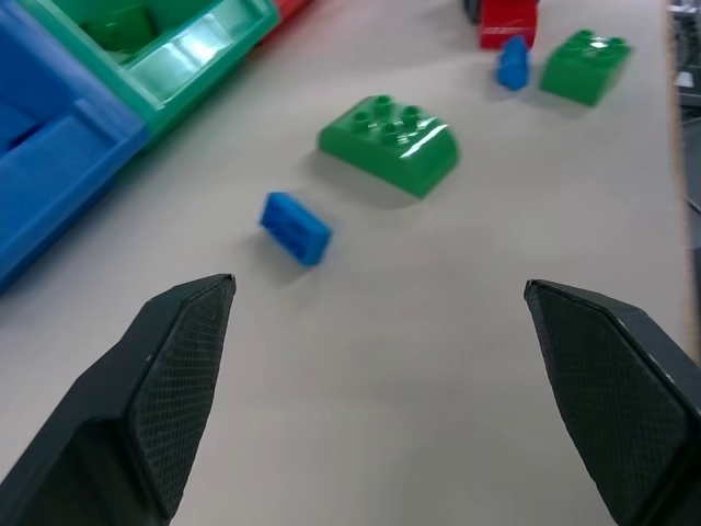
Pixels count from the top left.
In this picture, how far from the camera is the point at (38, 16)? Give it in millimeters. Approximately 165 millimeters
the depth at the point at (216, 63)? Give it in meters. Approximately 0.217 meters
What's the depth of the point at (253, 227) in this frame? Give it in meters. Approximately 0.184 meters
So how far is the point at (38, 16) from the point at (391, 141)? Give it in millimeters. Approximately 146 millimeters
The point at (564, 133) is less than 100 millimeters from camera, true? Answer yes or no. No
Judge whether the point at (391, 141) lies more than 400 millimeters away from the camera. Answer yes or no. No
